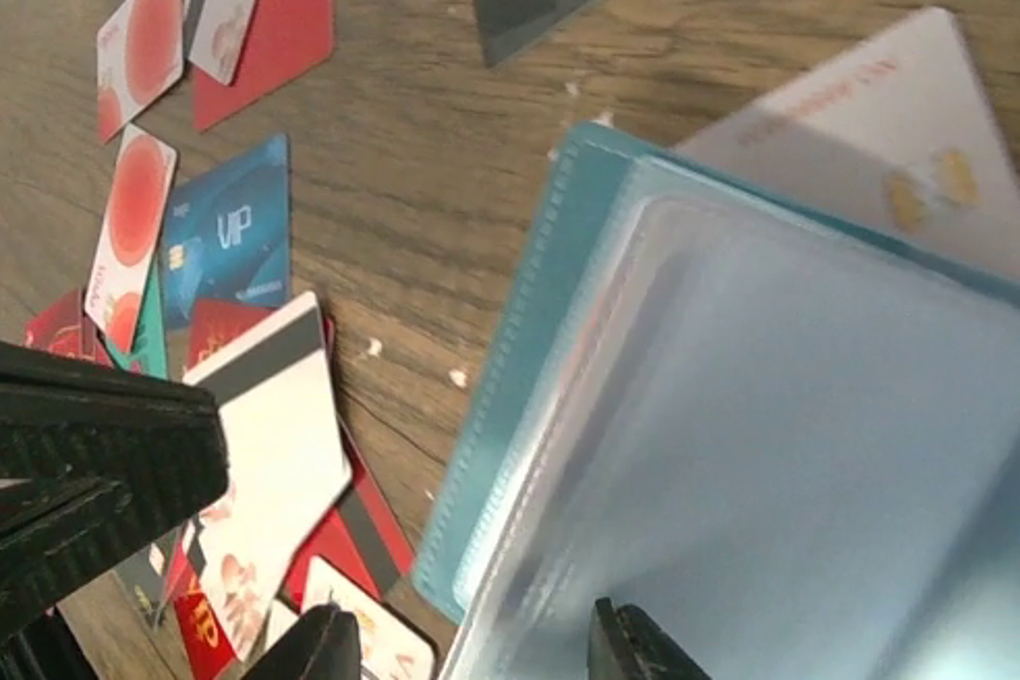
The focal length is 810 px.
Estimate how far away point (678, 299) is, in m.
0.097
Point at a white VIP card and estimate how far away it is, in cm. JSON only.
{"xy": [886, 142], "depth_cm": 12.6}
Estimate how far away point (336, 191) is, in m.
0.232
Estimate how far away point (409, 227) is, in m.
0.208
